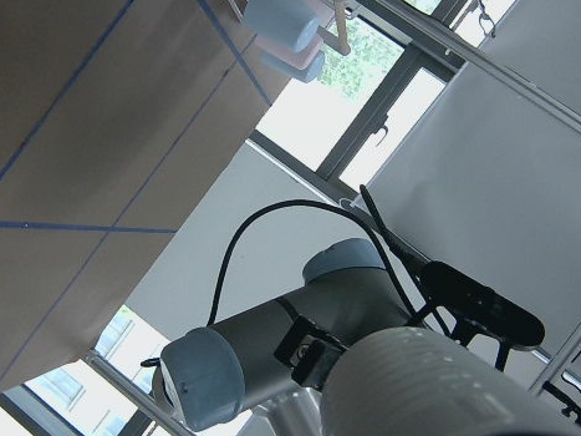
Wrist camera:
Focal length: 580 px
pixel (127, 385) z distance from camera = 56.5 in
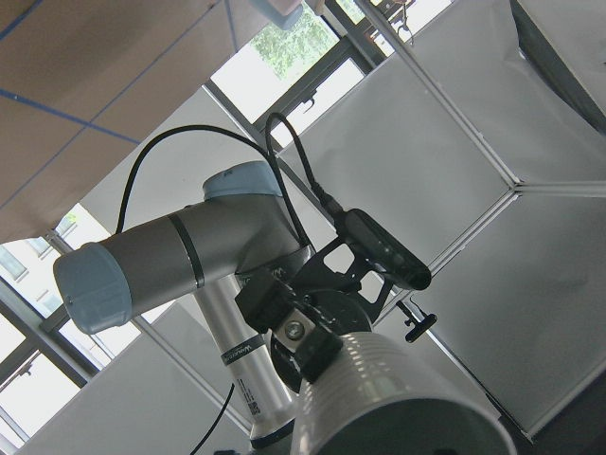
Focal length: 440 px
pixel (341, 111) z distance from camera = 105.2 in
